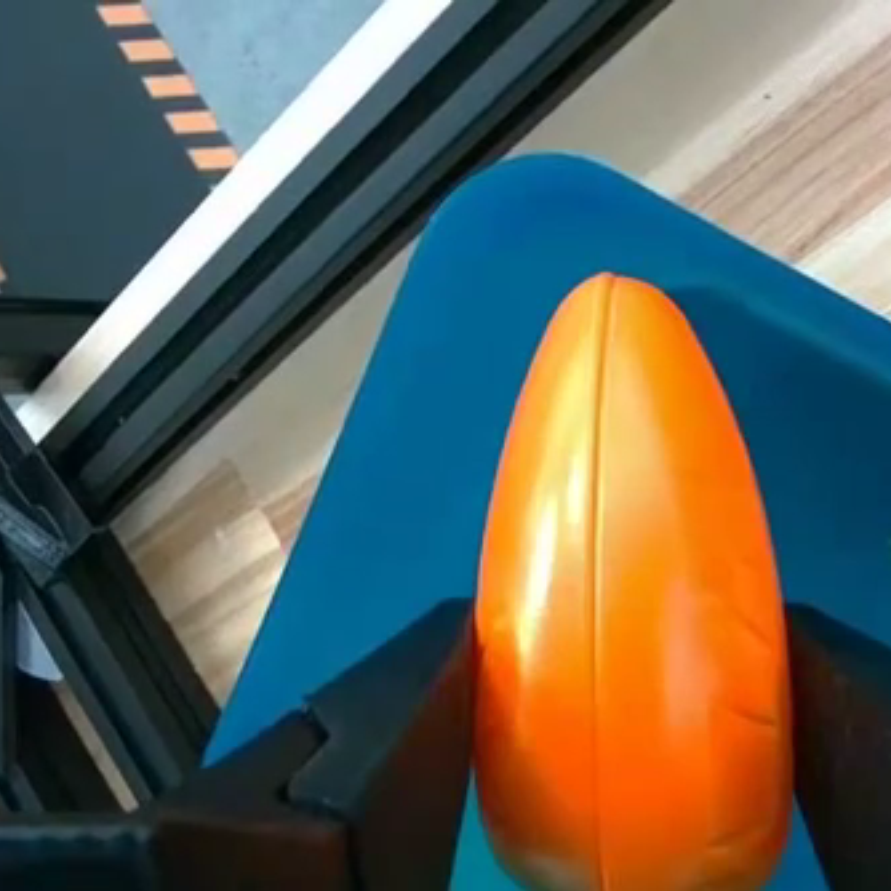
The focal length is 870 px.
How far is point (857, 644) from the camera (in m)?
0.092
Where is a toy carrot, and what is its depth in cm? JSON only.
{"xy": [622, 572], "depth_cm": 9.2}
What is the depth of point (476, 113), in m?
0.169
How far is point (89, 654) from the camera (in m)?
0.221
